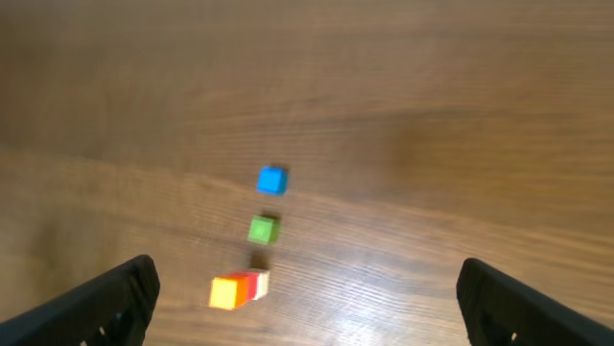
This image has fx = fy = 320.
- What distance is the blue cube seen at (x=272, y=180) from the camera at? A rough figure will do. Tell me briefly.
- Depth: 373 mm.
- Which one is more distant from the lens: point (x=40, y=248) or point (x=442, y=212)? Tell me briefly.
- Looks like point (x=40, y=248).
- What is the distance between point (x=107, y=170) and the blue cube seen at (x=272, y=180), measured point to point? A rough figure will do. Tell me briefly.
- Around 285 mm.
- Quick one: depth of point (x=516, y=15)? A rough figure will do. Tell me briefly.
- 353 mm from the camera.
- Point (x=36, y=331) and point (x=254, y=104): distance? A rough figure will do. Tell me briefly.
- I'd say 387 mm.
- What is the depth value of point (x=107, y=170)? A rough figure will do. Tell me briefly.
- Roughly 478 mm.
